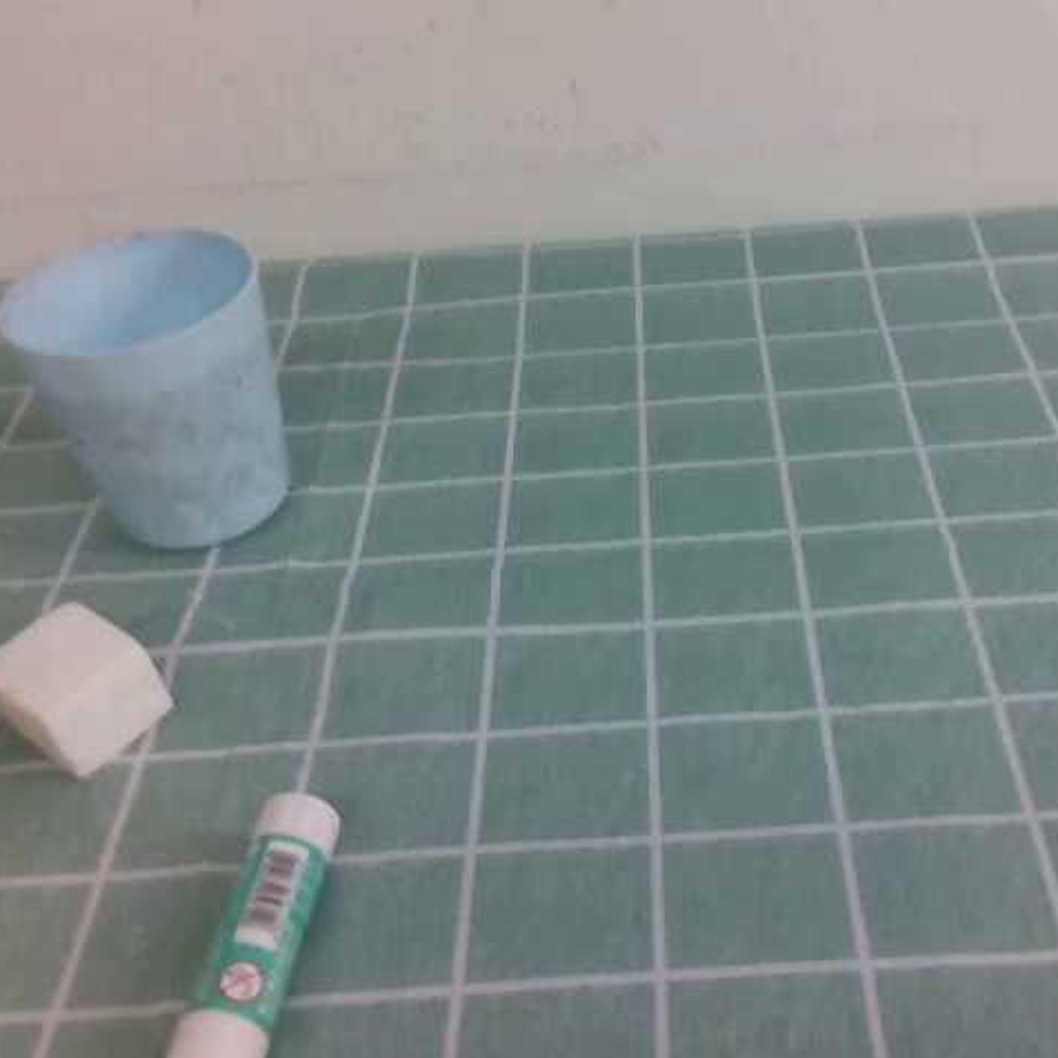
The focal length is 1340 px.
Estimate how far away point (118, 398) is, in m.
0.40
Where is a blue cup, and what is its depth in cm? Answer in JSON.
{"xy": [156, 390], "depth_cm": 40.2}
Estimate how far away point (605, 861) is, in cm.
34.4
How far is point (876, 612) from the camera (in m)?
0.41
